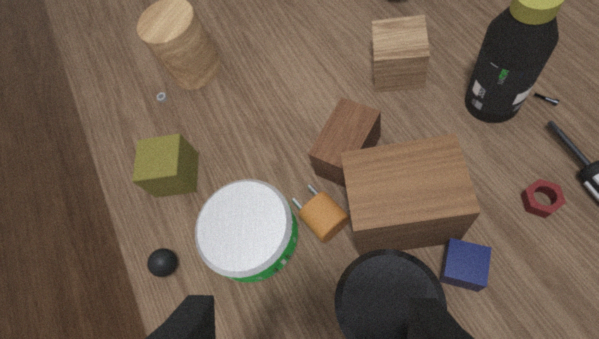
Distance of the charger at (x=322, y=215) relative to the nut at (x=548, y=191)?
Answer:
7.2 inches
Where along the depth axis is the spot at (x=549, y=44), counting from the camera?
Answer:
10.7 inches
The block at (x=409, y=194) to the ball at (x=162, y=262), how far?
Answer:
8.5 inches
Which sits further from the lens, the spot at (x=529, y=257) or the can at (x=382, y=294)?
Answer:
the spot at (x=529, y=257)
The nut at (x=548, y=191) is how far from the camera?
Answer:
12.4 inches
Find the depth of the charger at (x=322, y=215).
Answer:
12.7 inches
